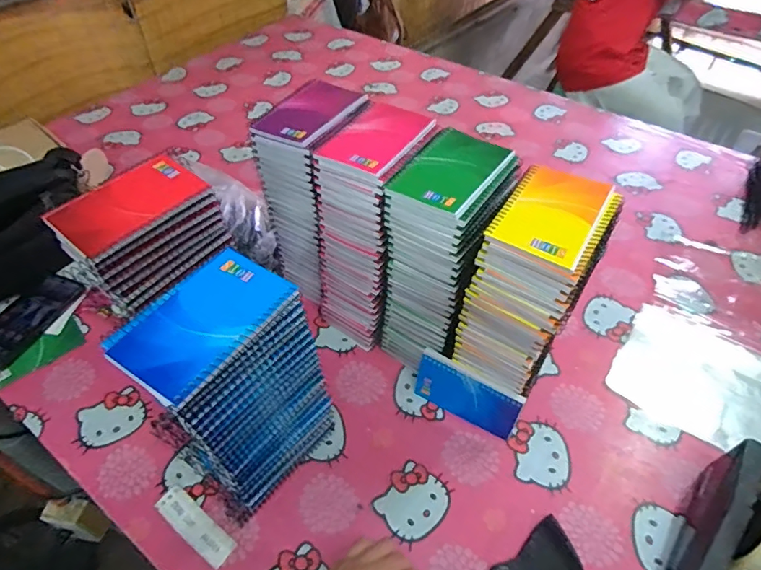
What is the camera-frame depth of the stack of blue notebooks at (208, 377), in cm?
46.9
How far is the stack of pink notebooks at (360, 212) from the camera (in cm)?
63.4
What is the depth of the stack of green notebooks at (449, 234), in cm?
58.2
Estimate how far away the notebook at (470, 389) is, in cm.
59.2
